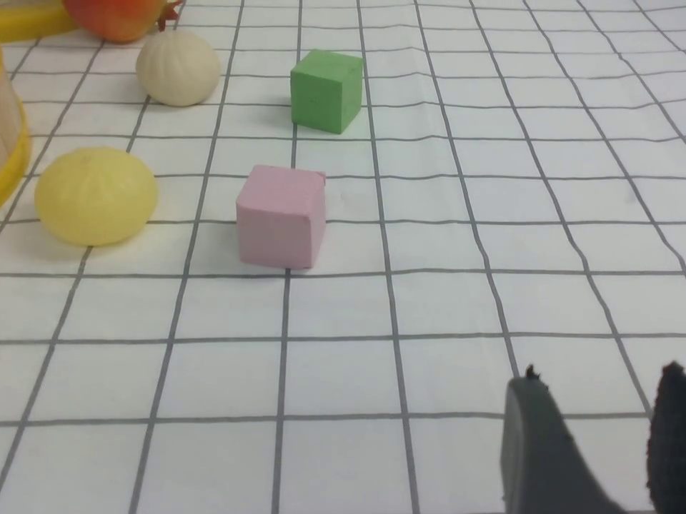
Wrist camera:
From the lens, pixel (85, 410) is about 25 cm away.
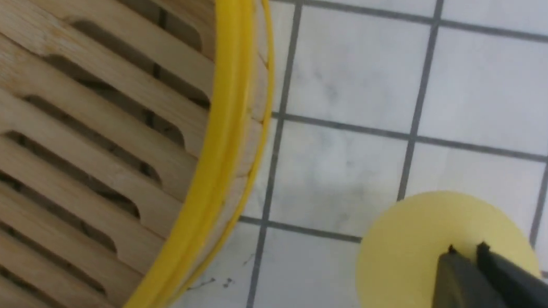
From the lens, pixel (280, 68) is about 17 cm away.
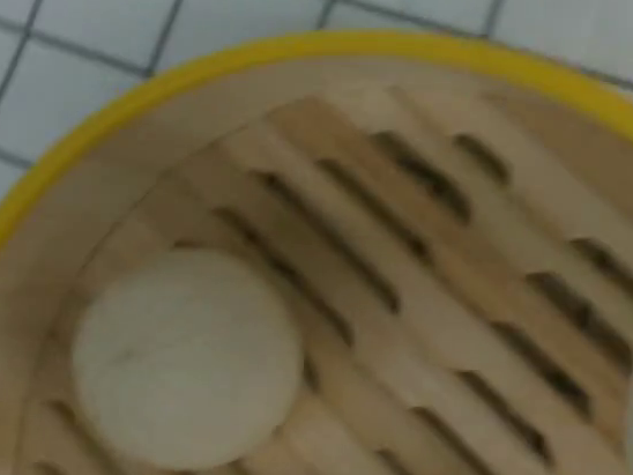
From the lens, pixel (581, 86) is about 20 cm away.
